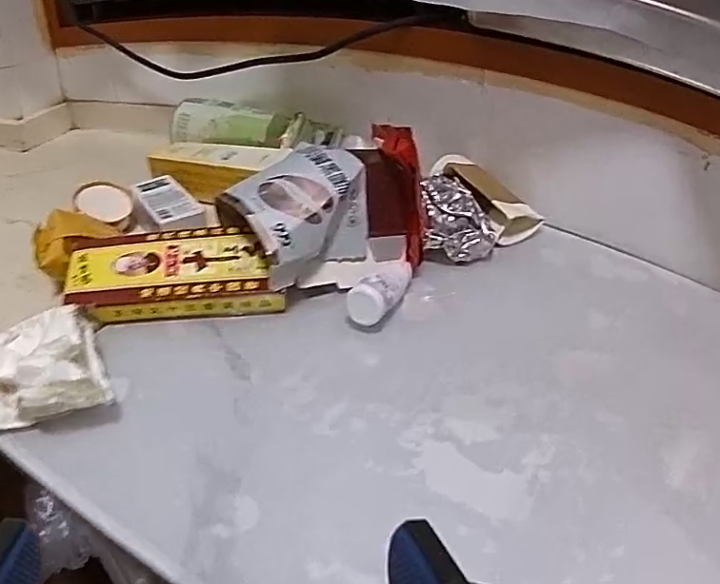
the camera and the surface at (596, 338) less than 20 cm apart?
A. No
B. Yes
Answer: A. No
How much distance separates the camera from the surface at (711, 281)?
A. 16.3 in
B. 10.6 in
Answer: A. 16.3 in
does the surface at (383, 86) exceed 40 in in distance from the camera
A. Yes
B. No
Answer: B. No
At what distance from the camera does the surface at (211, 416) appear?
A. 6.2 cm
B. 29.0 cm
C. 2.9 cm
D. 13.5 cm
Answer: B. 29.0 cm
